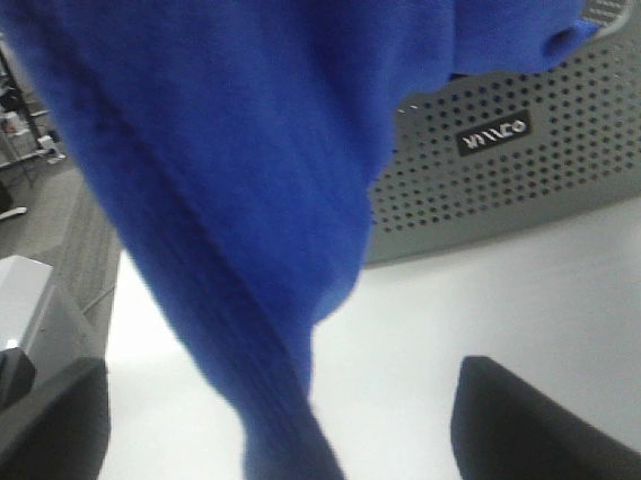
- Approach-axis distance from fingertips to the grey basket @ [501, 152], please. Answer in millimetres.
- 287 millimeters
- Do we move right or left to line up with the grey basket @ [501, 152]?
- right
